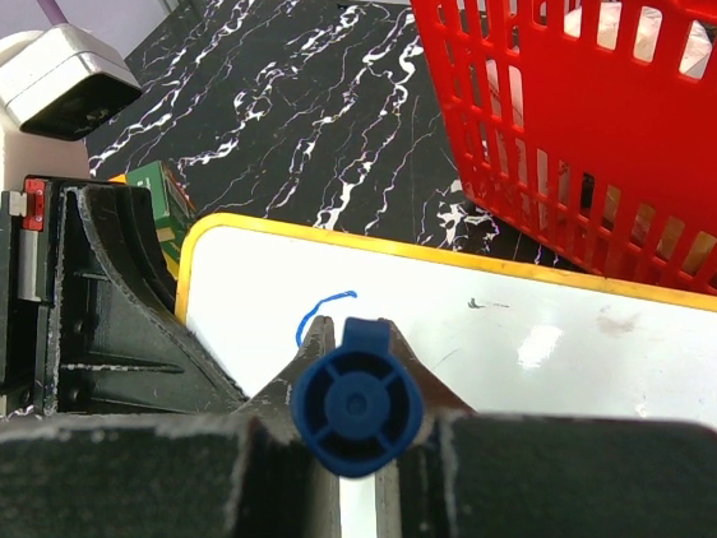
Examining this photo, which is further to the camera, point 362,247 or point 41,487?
point 362,247

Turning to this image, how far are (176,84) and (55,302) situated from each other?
0.457 metres

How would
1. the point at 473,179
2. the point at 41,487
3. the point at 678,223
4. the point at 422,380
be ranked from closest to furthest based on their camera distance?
the point at 41,487, the point at 422,380, the point at 678,223, the point at 473,179

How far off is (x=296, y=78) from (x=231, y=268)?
1.256 ft

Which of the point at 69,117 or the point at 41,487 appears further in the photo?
the point at 69,117

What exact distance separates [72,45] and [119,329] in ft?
0.378

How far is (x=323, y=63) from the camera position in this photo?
54.9cm

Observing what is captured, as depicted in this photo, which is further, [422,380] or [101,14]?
[101,14]

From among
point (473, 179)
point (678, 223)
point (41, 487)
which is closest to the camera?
point (41, 487)

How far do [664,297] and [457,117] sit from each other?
18.3 centimetres

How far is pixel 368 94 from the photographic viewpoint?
505mm

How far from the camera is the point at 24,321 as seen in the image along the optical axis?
20.4 cm

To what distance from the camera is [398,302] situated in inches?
8.02

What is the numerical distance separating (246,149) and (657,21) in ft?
1.279

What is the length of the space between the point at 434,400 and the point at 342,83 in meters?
0.487

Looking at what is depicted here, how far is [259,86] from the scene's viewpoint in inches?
21.71

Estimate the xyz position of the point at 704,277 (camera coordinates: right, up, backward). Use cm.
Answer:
(17.8, -0.4, -25.2)

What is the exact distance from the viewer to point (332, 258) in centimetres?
21.0

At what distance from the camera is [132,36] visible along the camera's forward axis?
684 millimetres

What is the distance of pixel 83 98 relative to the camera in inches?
8.02

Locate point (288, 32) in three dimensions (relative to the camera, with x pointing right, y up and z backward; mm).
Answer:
(-83, 284, -597)

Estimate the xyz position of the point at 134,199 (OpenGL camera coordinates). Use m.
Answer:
(-0.105, 0.033, -0.235)

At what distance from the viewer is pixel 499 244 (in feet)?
1.241
